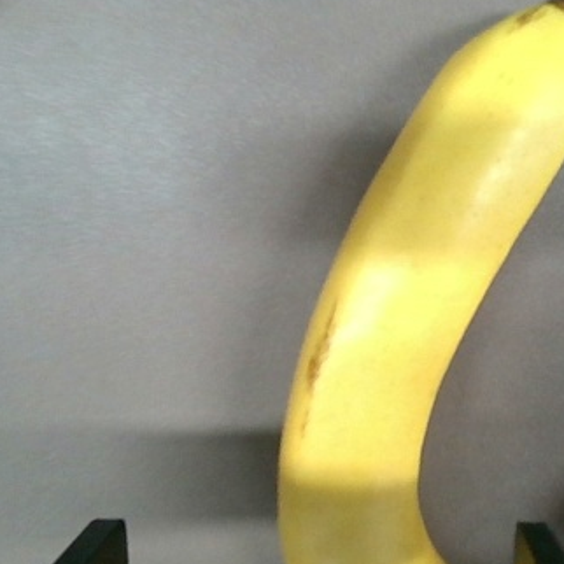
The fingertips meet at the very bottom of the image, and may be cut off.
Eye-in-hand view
The banana sideways from the fingers: how far? Round it.
Answer: right: 3 centimeters
Please tell me how far I should go up or down in the gripper frame to center on the banana. Round it.
Answer: up: 10 centimeters
